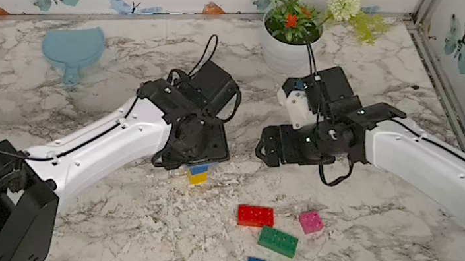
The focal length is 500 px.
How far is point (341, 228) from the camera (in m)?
0.899
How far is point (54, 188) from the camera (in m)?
0.485
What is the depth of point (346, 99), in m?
0.723
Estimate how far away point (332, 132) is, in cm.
68.1
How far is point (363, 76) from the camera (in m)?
1.128
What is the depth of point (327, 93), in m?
0.726
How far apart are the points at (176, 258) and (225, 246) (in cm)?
9.1
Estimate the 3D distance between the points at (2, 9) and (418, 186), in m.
1.020
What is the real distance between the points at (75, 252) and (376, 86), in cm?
73.0
